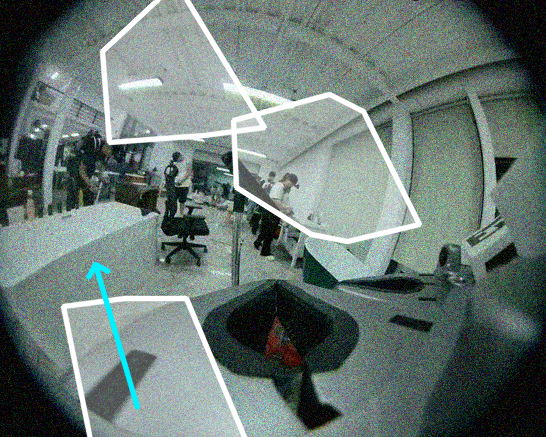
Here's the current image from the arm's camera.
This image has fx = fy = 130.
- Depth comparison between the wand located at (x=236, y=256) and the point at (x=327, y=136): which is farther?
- The point at (x=327, y=136).
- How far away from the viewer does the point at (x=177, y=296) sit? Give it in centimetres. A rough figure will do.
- 87cm.
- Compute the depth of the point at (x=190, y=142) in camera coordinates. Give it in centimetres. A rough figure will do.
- 426cm.
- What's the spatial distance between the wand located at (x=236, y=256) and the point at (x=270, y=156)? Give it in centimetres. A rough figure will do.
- 528cm.
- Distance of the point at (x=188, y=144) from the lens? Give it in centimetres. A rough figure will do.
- 426cm.
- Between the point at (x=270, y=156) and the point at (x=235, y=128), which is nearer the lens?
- The point at (x=235, y=128).
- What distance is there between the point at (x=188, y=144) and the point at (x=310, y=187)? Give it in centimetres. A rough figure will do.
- 502cm.
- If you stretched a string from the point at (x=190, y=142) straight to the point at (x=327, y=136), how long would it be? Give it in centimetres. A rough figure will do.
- 504cm.
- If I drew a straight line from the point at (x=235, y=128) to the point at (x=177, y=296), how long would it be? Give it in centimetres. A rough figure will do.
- 451cm.
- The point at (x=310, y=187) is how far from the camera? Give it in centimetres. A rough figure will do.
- 307cm.
